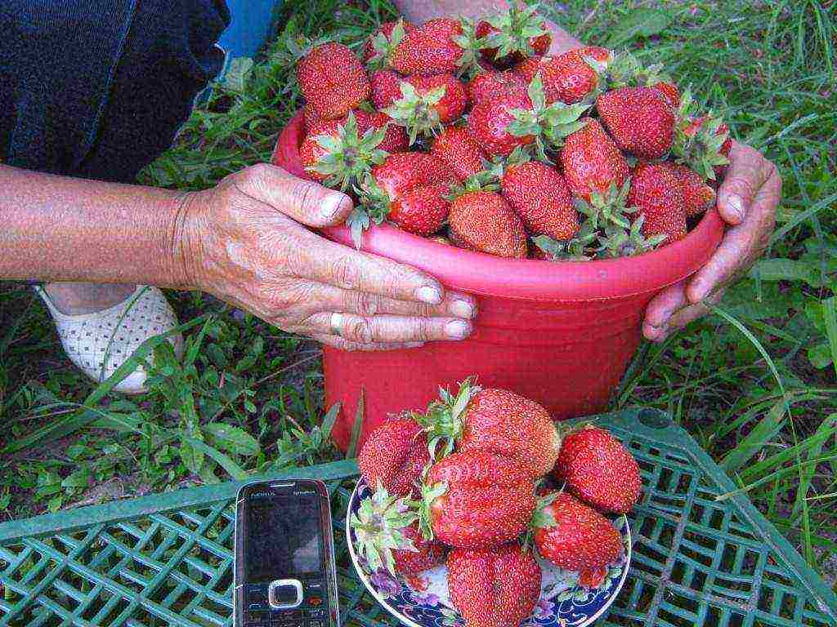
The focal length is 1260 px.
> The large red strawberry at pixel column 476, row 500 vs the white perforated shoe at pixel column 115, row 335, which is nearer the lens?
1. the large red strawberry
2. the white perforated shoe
1. the large red strawberry
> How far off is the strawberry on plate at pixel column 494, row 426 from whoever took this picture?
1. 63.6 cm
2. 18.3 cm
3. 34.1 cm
1. 63.6 cm
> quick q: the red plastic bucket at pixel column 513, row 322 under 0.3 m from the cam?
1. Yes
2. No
2. No
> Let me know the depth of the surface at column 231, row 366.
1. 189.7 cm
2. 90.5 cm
2. 90.5 cm
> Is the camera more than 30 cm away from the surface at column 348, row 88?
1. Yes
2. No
1. Yes
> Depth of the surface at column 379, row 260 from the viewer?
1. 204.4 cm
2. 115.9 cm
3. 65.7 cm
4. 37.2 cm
3. 65.7 cm
